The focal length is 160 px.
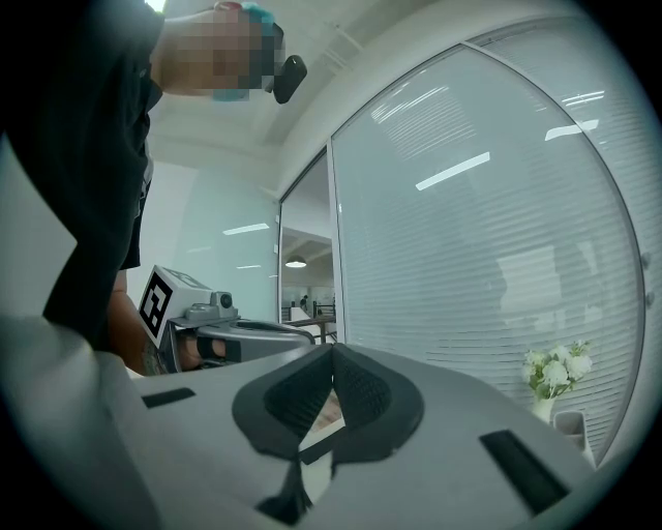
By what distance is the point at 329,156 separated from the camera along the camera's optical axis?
37.33 inches

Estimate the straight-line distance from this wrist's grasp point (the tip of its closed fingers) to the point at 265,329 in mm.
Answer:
93

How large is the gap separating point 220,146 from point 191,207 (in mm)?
917

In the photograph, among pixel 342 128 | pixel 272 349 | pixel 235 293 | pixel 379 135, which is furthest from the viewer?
pixel 235 293

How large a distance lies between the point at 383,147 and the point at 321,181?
2.948 ft

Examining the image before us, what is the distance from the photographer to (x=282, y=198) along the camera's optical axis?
1.591m

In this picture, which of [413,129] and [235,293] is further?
[235,293]

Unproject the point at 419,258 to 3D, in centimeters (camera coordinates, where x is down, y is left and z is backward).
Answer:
(-2.0, -29.2, -48.3)

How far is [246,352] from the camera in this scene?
0.384 ft

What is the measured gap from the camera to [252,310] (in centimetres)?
125.8

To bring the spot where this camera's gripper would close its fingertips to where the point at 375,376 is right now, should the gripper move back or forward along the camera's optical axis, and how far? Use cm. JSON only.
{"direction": "back", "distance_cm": 4.2}

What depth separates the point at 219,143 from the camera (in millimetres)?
1375

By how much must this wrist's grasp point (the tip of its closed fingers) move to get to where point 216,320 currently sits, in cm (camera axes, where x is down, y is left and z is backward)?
(0.9, 12.0, -3.8)

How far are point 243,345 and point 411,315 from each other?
0.510m

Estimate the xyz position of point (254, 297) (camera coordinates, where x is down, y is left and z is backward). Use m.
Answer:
(0.295, 0.683, -1.293)

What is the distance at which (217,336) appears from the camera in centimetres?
11.7

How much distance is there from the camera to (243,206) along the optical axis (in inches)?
54.59

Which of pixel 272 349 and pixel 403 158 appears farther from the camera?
pixel 403 158

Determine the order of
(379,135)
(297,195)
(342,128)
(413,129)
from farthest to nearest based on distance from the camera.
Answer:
(297,195) → (342,128) → (379,135) → (413,129)

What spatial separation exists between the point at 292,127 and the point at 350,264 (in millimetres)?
2220

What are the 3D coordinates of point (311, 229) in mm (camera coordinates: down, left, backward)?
(-471, 270, -2060)

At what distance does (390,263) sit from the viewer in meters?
0.566

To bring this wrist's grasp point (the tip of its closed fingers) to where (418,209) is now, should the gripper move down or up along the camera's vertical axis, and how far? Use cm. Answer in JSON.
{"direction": "up", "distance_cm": 24.6}

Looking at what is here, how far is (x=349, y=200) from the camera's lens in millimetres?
767

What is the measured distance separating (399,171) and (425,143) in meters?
0.156

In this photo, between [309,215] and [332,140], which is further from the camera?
[309,215]

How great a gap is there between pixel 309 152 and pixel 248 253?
103.9 cm
